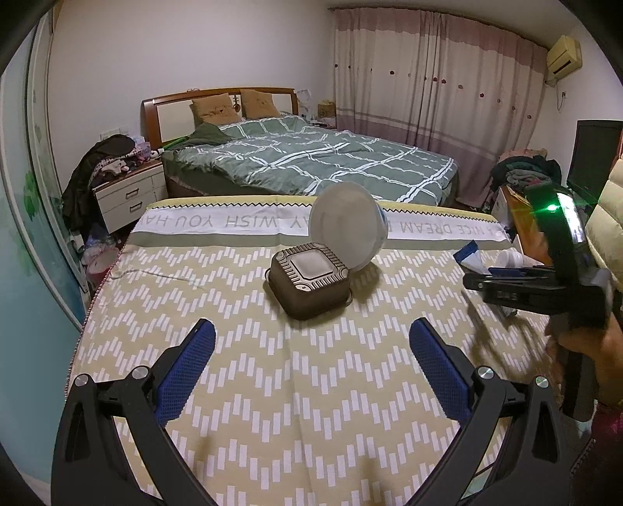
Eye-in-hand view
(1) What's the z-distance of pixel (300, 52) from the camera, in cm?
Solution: 226.2cm
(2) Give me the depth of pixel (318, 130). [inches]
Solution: 82.2in
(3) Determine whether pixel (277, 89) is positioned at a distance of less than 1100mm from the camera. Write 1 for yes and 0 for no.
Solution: 0
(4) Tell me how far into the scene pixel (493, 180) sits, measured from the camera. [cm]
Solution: 177.8cm
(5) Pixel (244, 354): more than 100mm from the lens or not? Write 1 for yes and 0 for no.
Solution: 1
